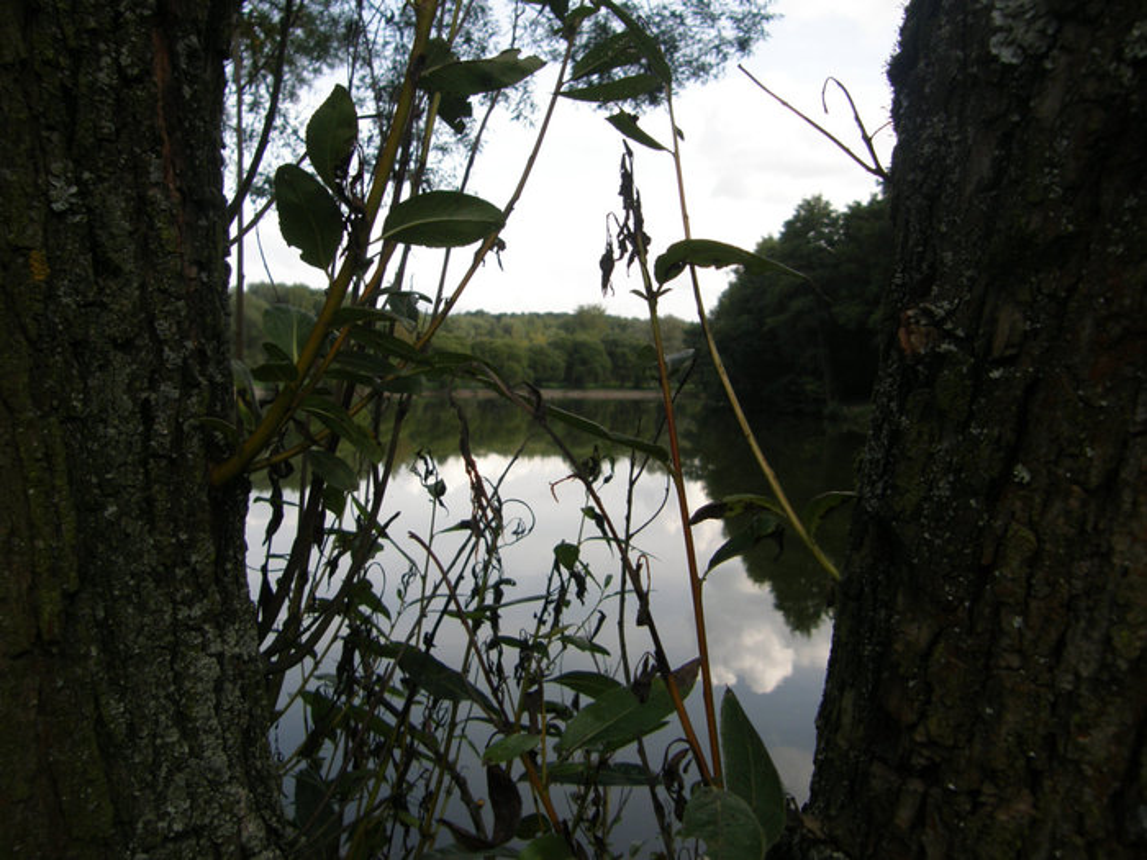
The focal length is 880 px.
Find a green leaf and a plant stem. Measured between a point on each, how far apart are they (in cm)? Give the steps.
Green leaf: at (751, 769), depth ≈ 48.0 cm
Plant stem: at (726, 375), depth ≈ 50.2 cm
Gap in the image plane ≈ 21.5 cm
Depth gap = 50.2 - 48.0 = 2.2 cm
Distance = √(gap in the image plane² + depth gap²) = √(21.5² + 2.2²) = 21.6 cm
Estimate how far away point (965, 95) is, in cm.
47.7
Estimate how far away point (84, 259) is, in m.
0.48
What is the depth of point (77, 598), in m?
0.48
